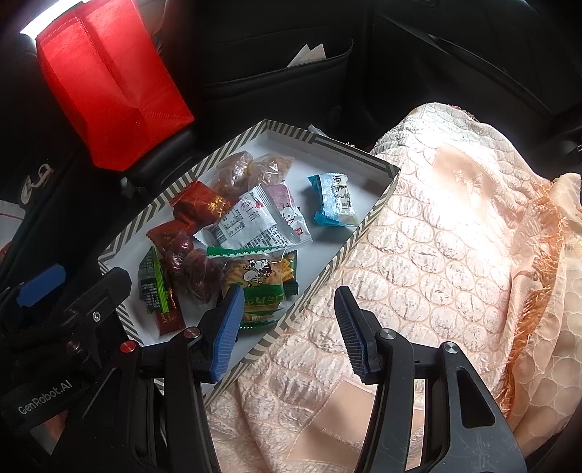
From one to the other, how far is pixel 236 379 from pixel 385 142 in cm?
38.8

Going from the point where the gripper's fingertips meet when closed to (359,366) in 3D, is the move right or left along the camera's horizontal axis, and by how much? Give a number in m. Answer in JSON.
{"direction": "right", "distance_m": 0.025}

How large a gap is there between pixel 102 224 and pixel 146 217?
0.288 m

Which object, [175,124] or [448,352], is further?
[175,124]

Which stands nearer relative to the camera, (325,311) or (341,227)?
(325,311)

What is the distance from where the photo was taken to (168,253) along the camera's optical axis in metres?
0.199

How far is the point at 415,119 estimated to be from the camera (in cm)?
35.0

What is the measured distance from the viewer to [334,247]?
0.218m

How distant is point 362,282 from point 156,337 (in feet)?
0.698

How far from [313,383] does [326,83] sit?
1.699ft

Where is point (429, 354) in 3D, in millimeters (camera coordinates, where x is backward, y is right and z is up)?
(-65, 55, -45)

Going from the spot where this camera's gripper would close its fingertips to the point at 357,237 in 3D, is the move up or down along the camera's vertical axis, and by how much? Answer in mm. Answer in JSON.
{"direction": "up", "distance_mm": 37}

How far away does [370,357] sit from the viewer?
6.7 centimetres

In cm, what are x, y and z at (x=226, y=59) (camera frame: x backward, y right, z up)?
(-23.0, -8.5, 24.7)

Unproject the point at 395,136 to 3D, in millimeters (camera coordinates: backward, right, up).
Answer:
(-317, 180, 169)

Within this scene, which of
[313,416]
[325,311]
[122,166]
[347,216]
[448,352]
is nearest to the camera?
[448,352]

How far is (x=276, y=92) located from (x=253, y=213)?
27.1cm

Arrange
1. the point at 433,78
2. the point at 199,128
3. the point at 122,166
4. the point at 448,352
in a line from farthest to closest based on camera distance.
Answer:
1. the point at 433,78
2. the point at 199,128
3. the point at 122,166
4. the point at 448,352

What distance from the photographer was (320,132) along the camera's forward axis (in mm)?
482

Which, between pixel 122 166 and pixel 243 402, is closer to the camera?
pixel 243 402

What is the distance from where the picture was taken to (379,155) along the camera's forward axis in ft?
0.960

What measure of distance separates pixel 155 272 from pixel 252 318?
98 mm

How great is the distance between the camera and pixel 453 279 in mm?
179

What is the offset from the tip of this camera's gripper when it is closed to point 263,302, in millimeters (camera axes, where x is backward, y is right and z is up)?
(-42, -20, -15)

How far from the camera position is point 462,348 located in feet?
0.468

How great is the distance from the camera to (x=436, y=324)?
0.158 metres

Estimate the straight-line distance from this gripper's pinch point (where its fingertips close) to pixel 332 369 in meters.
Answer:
0.077
